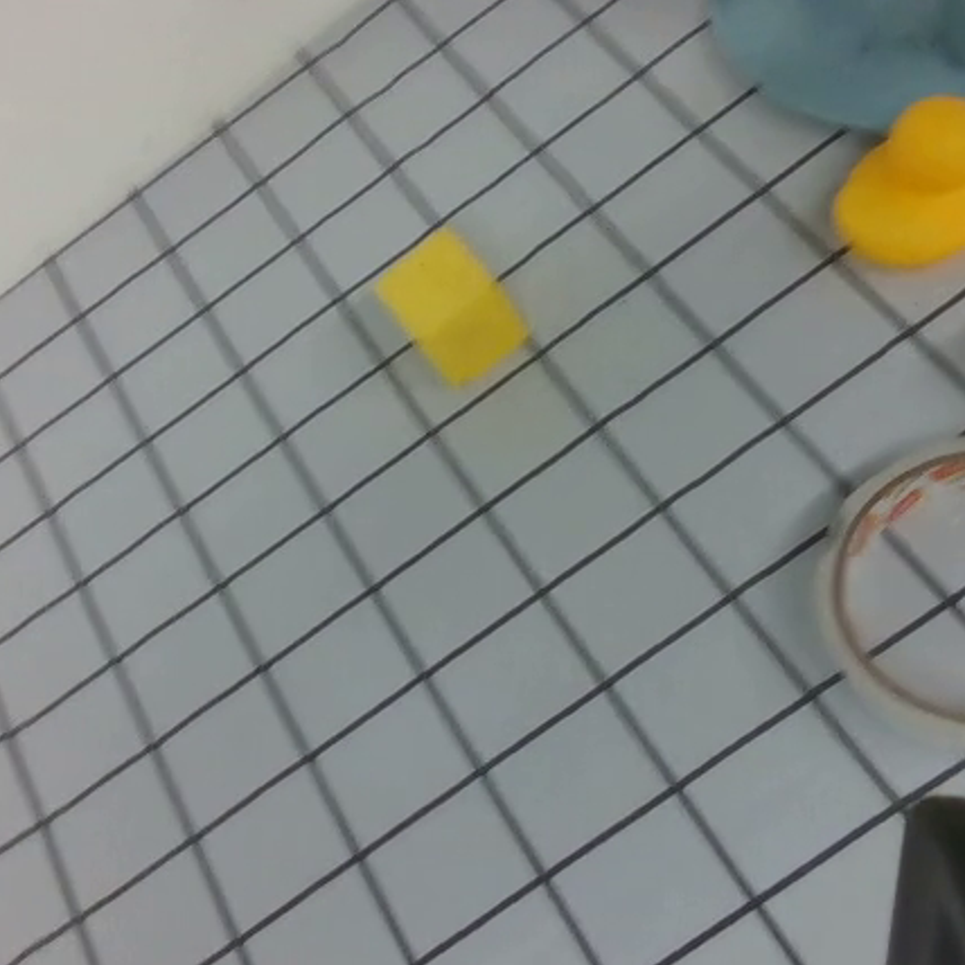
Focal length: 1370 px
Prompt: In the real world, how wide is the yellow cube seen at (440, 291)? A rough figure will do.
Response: 5 centimeters

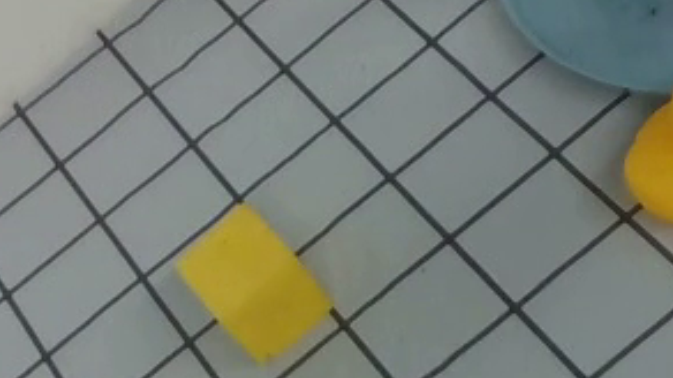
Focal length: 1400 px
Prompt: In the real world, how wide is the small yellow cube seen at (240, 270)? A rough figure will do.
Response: 3 centimeters

